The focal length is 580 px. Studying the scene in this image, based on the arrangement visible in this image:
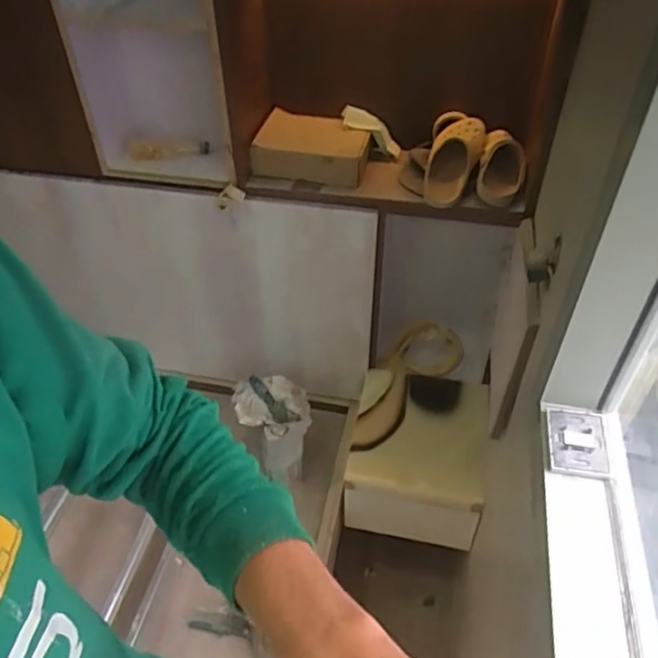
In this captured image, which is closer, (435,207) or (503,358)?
(435,207)

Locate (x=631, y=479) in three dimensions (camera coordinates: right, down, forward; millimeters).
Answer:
(449, 223, 866)

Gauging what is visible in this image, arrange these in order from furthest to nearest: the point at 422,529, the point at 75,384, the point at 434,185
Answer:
the point at 422,529 > the point at 434,185 > the point at 75,384

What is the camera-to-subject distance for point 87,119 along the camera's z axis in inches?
56.31

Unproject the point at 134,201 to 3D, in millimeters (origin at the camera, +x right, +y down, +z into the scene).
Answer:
(-510, -335, 1529)

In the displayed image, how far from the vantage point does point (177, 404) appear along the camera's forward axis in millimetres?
403

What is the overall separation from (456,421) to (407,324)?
37.6 cm

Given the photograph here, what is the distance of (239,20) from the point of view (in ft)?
4.268

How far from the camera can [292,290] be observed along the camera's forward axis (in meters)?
1.619

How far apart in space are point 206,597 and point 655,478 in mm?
1107

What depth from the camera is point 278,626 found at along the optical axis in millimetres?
288

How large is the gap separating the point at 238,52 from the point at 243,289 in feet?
2.044

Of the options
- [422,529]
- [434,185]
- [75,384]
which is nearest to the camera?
[75,384]

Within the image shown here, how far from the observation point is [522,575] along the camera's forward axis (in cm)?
144.5

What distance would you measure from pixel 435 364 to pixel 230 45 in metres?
1.025

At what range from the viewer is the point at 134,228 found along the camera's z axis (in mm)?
1620

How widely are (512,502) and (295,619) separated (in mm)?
1298

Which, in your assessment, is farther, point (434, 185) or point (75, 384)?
point (434, 185)

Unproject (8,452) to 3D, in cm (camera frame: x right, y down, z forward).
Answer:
(-14.5, 5.6, 26.5)

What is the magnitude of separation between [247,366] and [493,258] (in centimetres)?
84.6

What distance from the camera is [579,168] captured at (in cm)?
143.4

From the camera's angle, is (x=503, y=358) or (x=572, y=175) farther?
(x=503, y=358)

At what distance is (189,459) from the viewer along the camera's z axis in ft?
1.217
